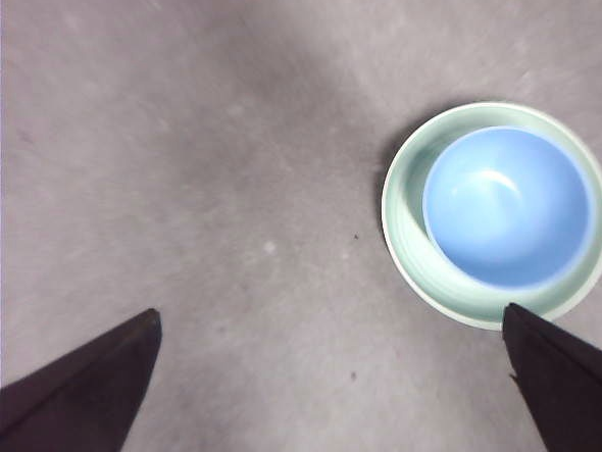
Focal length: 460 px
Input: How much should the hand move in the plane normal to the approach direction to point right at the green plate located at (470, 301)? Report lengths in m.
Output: The gripper should go 0.115 meters to the right and 0.142 meters down.
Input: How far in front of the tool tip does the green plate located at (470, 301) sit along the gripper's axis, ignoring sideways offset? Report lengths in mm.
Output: 238 millimeters more.
